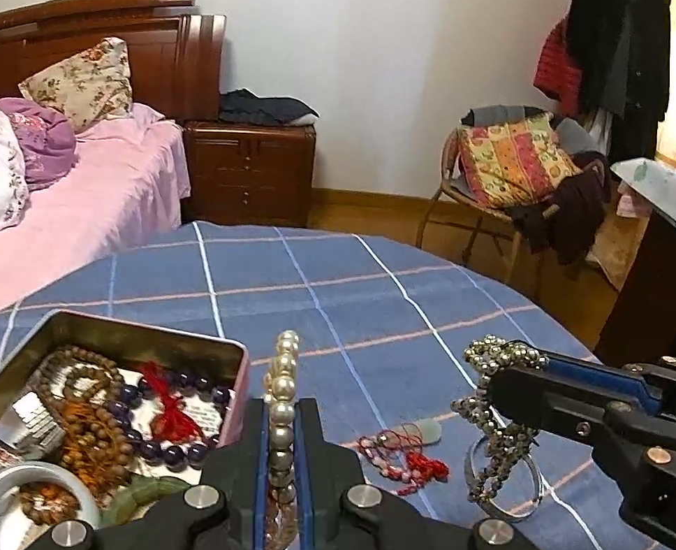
**The point at column 595, row 180: how much farther than the point at column 204, row 375 (mm)?**
How much farther the point at column 595, row 180 is than the point at column 204, row 375 from the camera: 957 millimetres.

**Say the depth of the point at column 314, row 324. Measure in mm.**
The distance between the lens and the point at column 314, row 324 is 362 millimetres.

**Depth to the point at column 227, row 219, please. Measure in mm.**
The depth at the point at column 227, row 219 is 1762 millimetres.

**Identify the one closer to the camera: the point at column 281, row 61 or the point at column 244, row 363.**
The point at column 281, row 61 and the point at column 244, row 363 differ in depth, and the closer of them is the point at column 244, row 363.

**Estimate how far the point at column 204, row 375 lies from the point at column 595, row 180 in the physical scene. Measure in mm.**
Taking depth into account, the point at column 595, row 180 and the point at column 204, row 375 are 1408 millimetres apart.

**Tell me the distance from the viewpoint to the point at column 146, row 346. Measure in mm.**
The point at column 146, row 346 lies at roughly 268 millimetres from the camera.

**Distance between the point at column 146, row 346 and the point at column 314, row 324 please
Measure in mm.**
From the point at column 146, row 346 to the point at column 314, row 324 it is 145 millimetres.

